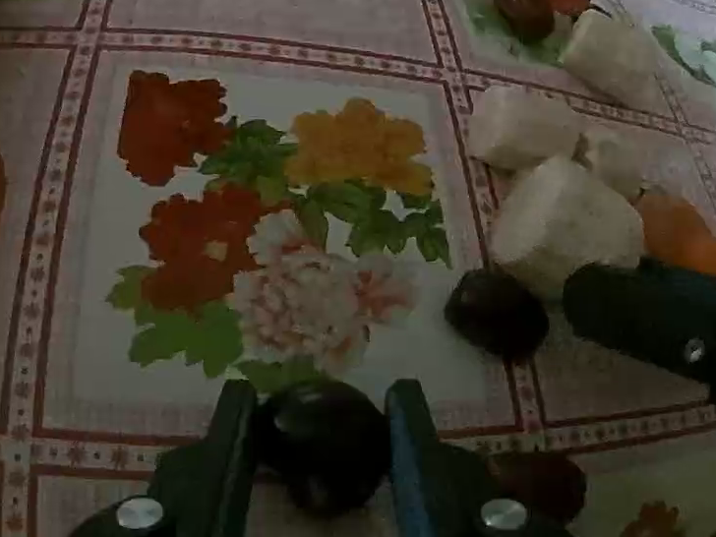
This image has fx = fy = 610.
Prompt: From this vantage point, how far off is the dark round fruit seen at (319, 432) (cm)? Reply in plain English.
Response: The camera is separated from the dark round fruit seen at (319, 432) by 10.8 centimeters.

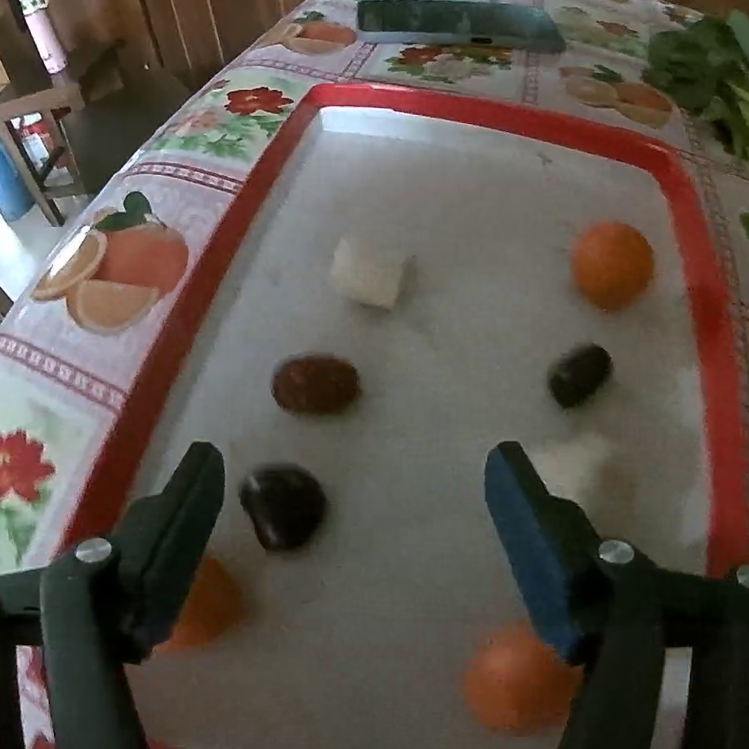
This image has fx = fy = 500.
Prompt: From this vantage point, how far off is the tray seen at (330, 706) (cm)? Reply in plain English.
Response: The camera is separated from the tray seen at (330, 706) by 11.7 centimeters.

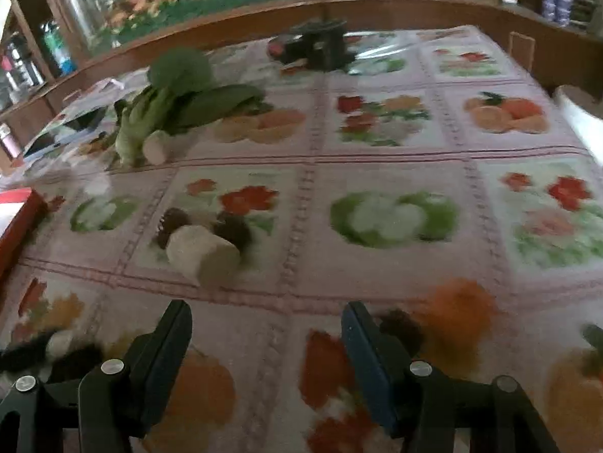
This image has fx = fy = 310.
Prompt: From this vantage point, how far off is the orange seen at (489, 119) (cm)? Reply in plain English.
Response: The camera is separated from the orange seen at (489, 119) by 21.0 centimeters.

